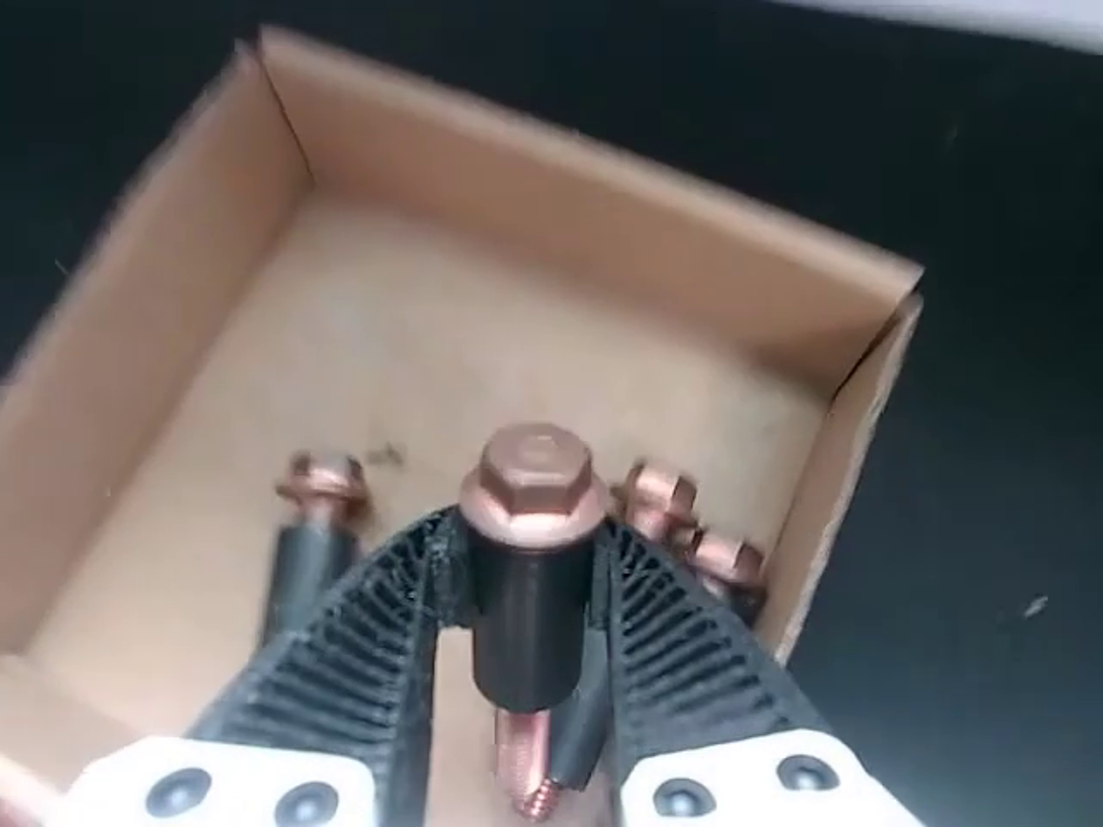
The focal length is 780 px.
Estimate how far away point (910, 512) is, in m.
0.183
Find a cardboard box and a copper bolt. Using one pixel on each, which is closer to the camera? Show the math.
Cardboard box: pixel (362, 259), depth ≈ 20.8 cm
Copper bolt: pixel (323, 483), depth ≈ 17.4 cm
Depths: 17.4 < 20.8
Closer to the camera: copper bolt
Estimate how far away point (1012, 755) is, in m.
0.165
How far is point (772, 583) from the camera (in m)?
0.165
